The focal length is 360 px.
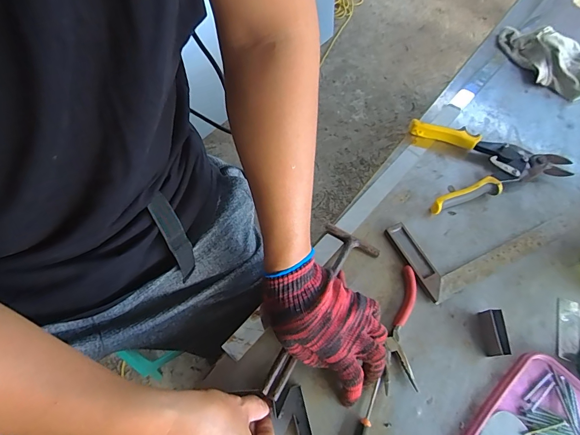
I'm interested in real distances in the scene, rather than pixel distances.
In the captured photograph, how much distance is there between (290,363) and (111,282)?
0.680 ft

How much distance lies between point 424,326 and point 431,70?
1699mm

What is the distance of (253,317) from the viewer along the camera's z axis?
1.437 ft

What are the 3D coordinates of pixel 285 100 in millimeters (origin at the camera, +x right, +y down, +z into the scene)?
(-4, -100, 306)

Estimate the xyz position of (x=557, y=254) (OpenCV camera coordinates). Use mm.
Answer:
(372, 52, 516)

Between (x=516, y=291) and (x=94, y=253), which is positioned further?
(x=516, y=291)

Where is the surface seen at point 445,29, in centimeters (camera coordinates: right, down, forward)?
(81.9, -100.1, 194.2)

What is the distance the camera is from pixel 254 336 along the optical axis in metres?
0.42

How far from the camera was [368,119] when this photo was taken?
1.59 meters

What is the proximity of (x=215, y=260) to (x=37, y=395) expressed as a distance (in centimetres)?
23.2

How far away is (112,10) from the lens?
0.645 ft

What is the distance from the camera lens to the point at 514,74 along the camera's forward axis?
26.38 inches

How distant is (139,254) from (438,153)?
1.539 ft

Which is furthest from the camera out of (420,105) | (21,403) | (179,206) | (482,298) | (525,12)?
(420,105)

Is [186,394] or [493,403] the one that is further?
[493,403]

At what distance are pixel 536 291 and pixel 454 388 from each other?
17.8cm

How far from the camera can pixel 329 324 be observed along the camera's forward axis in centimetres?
37.8

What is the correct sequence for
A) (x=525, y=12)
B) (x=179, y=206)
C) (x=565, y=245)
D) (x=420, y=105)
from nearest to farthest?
(x=179, y=206) < (x=565, y=245) < (x=525, y=12) < (x=420, y=105)

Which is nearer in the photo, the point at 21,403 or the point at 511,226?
the point at 21,403

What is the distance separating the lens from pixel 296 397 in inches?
15.69

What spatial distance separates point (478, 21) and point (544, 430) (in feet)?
6.92

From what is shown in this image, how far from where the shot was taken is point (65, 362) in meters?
0.26

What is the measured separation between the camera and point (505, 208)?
0.54m
